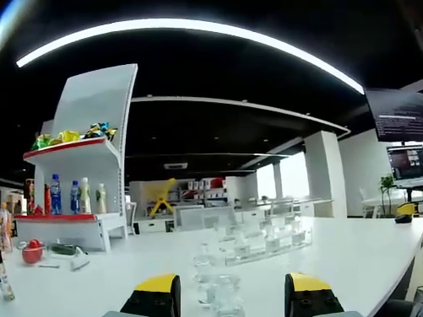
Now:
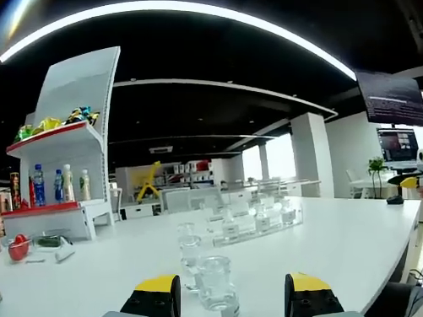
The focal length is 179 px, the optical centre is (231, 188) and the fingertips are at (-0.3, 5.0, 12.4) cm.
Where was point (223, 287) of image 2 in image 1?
[232, 301]
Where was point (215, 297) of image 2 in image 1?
[224, 310]
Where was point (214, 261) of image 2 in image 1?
[225, 278]
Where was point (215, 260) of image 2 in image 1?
[226, 278]
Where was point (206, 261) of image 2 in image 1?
[218, 279]
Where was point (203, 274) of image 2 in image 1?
[214, 290]
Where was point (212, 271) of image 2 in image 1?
[223, 287]
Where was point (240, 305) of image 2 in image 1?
out of view
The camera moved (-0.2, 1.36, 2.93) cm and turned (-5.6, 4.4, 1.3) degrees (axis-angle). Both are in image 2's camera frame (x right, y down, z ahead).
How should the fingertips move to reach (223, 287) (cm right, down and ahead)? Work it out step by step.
Same point in image 1: (232, 301)
Lens distortion: too large to triangulate
Depth ≈ 17.5 cm
Right of the camera ≈ -0.9 cm
Down from the camera ≈ 10.8 cm
Offset = (right, down, depth) − fingertips = (-0.9, 10.8, 17.5) − (-0.3, 5.0, 12.4) = (-0.6, 5.8, 5.1) cm
Would closing now pinch that exact spot? no
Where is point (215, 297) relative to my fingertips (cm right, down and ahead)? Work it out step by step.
Same point in image 1: (224, 310)
Lens distortion: too large to triangulate
Depth ≈ 17.2 cm
Right of the camera ≈ -1.8 cm
Down from the camera ≈ 12.0 cm
Offset = (right, down, depth) − fingertips = (-1.8, 12.0, 17.2) − (-0.3, 5.0, 12.4) = (-1.5, 7.0, 4.8) cm
Would closing now pinch that exact spot? no
